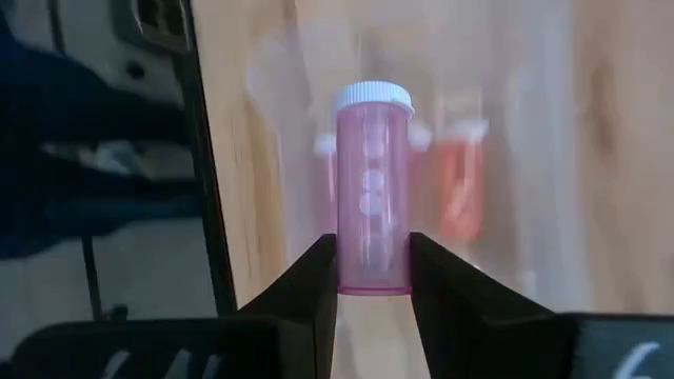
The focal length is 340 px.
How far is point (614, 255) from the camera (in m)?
0.18
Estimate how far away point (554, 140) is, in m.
0.19
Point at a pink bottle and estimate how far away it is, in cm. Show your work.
Position in the image: (375, 110)
Endpoints: (374, 81), (374, 295)
Apparent size = 295 - 81 = 214 px
Actual size ~ 6.1 cm
Distance = focal length * actual size / apparent size = 340 * 6.1 / 214 = 9.7 cm
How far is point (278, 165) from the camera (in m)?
0.26
